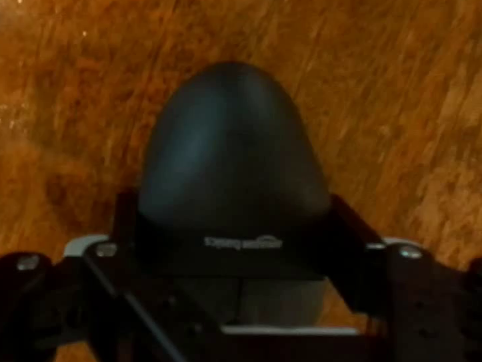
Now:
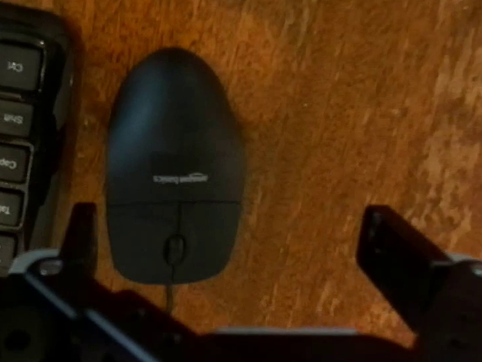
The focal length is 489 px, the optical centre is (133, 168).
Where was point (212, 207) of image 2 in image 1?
moved
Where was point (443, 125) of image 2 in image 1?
[448, 160]
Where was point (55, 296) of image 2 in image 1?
on the gripper
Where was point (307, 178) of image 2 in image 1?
hidden
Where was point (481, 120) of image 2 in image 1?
out of view
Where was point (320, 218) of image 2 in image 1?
hidden
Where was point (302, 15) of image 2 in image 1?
out of view
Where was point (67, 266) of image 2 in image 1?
on the gripper
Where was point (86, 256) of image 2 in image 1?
on the gripper
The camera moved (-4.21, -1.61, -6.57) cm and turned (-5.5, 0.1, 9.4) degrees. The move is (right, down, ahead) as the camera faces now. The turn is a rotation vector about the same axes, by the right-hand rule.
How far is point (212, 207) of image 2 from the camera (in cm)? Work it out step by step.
Match in image 1: it moved, so can't triangulate
Depth ≈ 20.8 cm
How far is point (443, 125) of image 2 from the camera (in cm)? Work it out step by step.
Match in image 1: (448, 160)
Lens distortion: small
Without the rotation = (448, 160) rotated by (5.5, -0.1, -9.4) degrees = (441, 61)
Disparity in y = 61 - 125 = -64 px
Pixels from centre = 61 - 168 = -107 px
Depth = (focal length × move down - pixels from centre × move ahead) / disparity = (489 × (-1.61) - (-107) × (-6.57)) / (-64) = (-787.29 - 702.99) / (-64) = -1490.28 / (-64) = 23.3 cm
